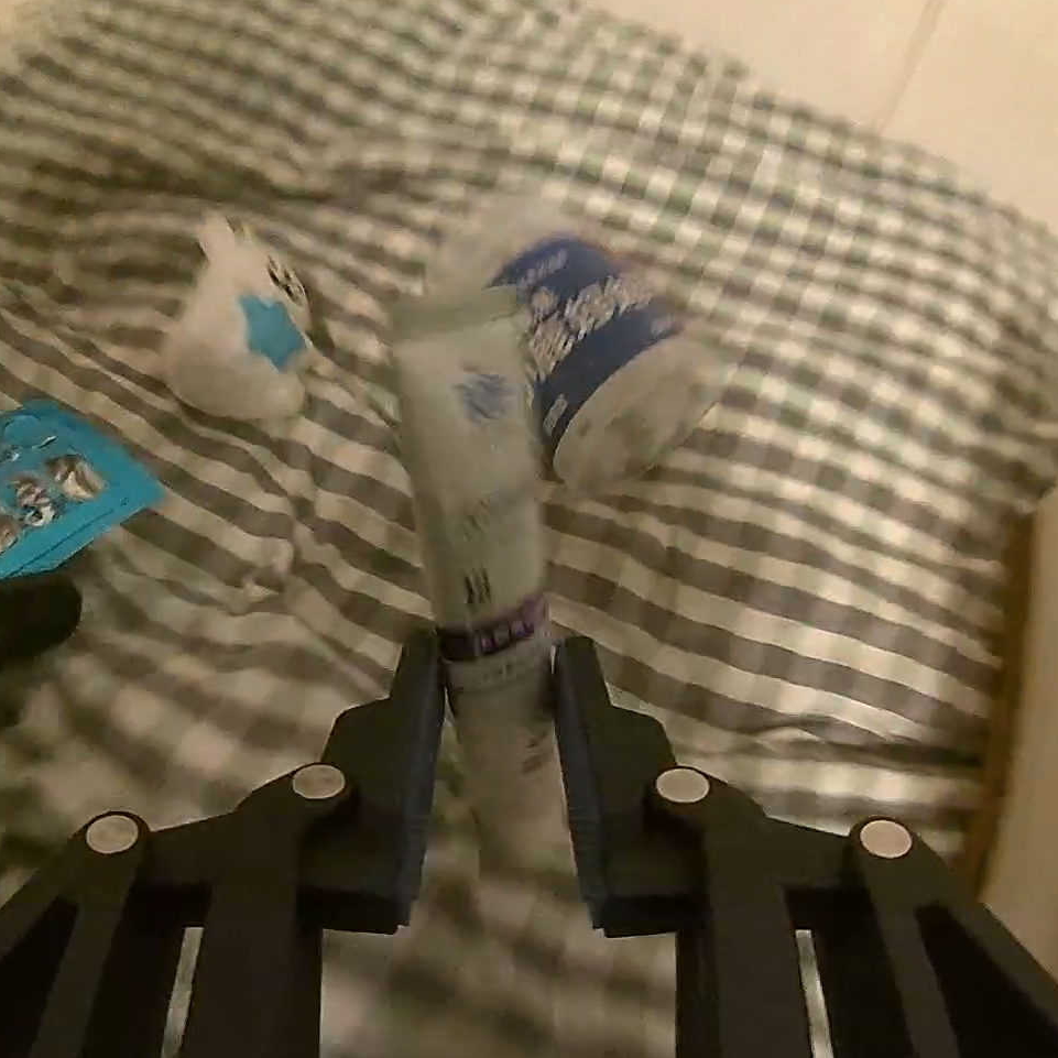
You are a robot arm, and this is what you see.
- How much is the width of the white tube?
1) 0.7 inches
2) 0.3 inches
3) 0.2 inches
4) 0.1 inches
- 1
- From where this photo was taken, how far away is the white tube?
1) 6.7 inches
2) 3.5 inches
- 2
